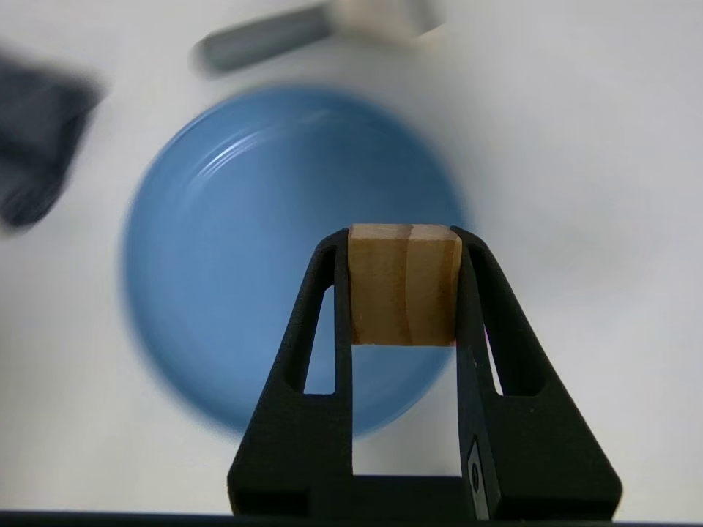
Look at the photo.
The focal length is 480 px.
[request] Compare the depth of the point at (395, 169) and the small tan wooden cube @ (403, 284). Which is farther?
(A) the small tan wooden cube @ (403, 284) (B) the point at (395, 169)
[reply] B
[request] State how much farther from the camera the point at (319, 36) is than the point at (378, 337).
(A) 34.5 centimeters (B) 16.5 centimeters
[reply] B
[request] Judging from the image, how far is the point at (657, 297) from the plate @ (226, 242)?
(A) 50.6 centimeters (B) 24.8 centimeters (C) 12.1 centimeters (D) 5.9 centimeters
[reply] B
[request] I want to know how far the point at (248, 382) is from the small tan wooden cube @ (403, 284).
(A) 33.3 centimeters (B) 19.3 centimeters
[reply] B
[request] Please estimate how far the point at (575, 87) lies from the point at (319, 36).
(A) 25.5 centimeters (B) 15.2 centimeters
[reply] B
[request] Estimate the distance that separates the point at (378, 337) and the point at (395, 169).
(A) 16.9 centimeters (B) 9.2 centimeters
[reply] A
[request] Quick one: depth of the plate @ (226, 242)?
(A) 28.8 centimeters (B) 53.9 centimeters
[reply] A
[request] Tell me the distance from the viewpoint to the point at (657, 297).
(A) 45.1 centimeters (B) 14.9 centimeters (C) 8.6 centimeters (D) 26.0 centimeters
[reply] D
